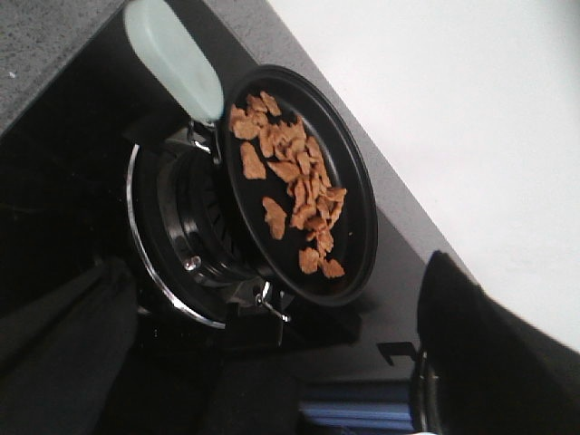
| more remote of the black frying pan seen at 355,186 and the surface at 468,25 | The surface at 468,25 |
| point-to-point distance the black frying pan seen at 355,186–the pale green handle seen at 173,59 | 8.3 inches |
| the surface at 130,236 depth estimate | 10.8 inches |
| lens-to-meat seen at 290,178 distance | 11.9 inches |
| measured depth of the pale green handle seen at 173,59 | 7.4 inches |
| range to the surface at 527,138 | 21.7 inches |
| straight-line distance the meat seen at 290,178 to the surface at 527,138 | 15.4 inches |
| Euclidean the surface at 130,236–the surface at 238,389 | 5.2 inches |
